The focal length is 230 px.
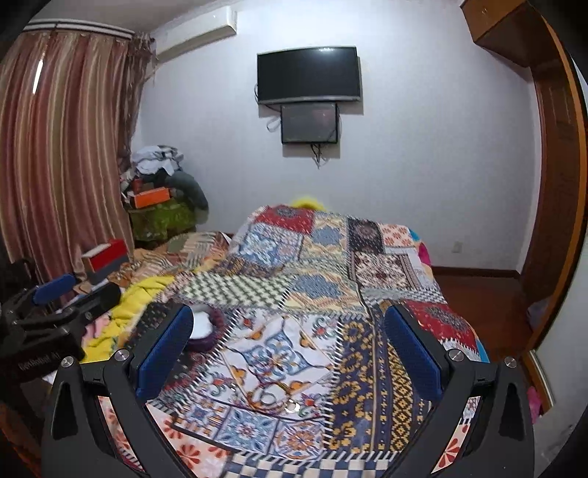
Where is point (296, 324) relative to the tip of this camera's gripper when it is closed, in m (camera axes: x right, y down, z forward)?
(0.015, 0.108, 0.258)

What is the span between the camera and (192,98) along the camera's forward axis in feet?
5.078

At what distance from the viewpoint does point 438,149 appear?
1.250 m

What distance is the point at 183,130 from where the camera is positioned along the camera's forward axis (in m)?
1.672

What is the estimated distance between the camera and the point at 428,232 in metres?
1.494

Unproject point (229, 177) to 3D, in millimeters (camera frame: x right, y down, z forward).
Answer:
(-464, -529, 1740)

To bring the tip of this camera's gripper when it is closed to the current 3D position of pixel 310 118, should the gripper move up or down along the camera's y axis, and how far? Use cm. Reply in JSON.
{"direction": "up", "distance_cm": 87.0}

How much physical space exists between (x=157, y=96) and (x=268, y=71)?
3.897 feet

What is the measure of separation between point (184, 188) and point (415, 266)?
1.643 meters

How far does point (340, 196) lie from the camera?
1.588m

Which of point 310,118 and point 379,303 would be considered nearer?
point 379,303

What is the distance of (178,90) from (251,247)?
1.808 metres

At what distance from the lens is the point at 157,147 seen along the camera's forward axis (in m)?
1.564

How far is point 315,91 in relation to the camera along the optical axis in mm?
1282

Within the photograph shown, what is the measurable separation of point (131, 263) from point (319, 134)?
4.462 ft

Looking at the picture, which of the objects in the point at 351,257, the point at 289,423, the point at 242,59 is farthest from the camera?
the point at 242,59

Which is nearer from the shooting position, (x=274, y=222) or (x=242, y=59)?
(x=274, y=222)

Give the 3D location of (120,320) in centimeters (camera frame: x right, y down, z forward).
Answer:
(-46.4, 21.5, 48.3)

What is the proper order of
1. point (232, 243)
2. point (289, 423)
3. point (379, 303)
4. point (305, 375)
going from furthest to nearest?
point (232, 243), point (379, 303), point (305, 375), point (289, 423)

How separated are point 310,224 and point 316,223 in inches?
1.18

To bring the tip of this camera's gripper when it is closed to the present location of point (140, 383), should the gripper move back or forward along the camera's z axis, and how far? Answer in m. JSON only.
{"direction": "back", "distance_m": 0.072}

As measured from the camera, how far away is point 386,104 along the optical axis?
1242 mm

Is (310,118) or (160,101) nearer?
(310,118)

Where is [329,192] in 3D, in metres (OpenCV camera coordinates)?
(0.311, -0.368, 1.595)

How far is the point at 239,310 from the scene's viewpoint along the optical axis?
43.3cm

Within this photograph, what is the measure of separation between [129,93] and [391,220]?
2.604 m

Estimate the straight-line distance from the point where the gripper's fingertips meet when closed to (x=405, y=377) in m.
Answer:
0.221
